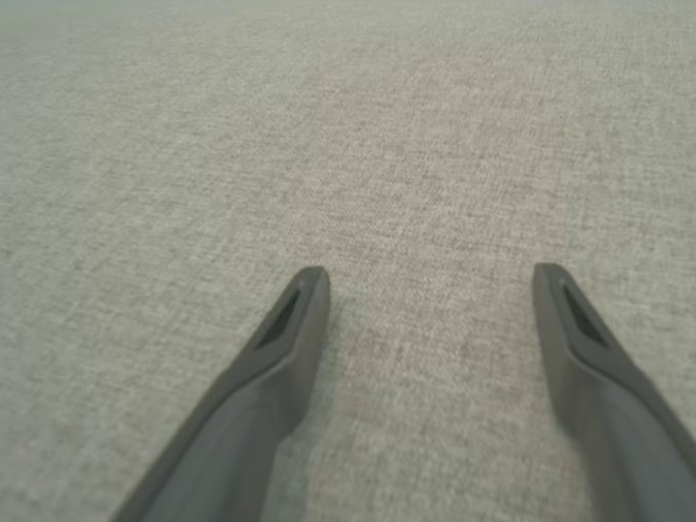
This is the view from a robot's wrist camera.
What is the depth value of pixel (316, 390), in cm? About 9.8 cm.
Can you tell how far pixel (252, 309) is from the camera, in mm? About 115 mm.
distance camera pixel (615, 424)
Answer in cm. About 6.8 cm.
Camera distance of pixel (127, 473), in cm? About 9.6 cm.
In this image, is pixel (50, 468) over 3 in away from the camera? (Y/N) Y.
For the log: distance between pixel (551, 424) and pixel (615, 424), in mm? About 17 mm.
